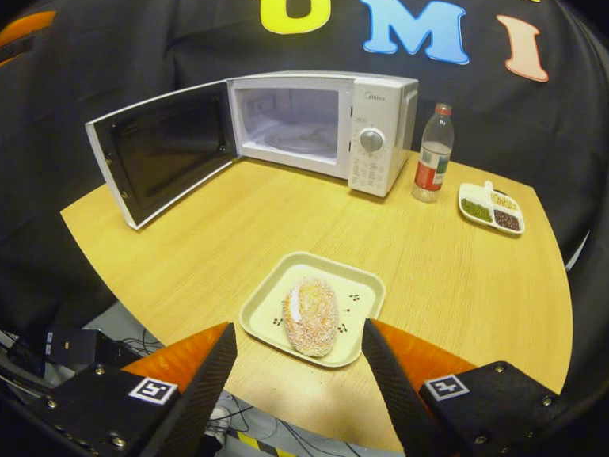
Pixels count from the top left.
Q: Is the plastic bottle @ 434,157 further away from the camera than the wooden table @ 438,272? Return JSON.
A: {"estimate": true}
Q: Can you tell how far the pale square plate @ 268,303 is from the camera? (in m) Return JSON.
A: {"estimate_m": 0.296}
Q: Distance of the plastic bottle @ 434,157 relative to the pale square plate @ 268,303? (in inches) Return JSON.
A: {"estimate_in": 15.5}
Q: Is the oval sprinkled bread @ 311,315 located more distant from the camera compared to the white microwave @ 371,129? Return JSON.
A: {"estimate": false}
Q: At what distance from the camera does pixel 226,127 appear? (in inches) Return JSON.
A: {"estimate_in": 21.0}
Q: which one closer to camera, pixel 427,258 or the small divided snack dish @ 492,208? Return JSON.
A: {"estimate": "pixel 427,258"}
